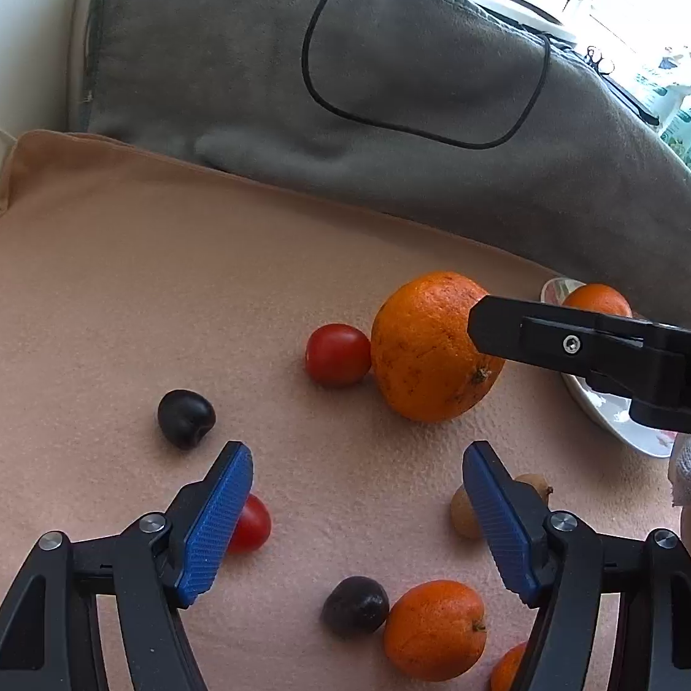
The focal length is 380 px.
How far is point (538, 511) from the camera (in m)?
0.077
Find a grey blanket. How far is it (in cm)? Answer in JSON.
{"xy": [237, 94], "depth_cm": 21.4}
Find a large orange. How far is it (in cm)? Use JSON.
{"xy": [431, 374], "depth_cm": 15.1}
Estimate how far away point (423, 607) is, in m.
0.104
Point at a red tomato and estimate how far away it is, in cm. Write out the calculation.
Location: (339, 351)
Edges: (338, 323), (338, 386)
Size in pixels = 386 - 323 = 63 px
Real size: about 3.0 cm
Distance from the camera = focal length * real size / size in pixels = 380 * 3.0 / 63 = 18.1 cm
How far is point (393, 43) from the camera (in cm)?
17.5
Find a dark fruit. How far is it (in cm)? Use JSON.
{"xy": [356, 609], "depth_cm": 10.6}
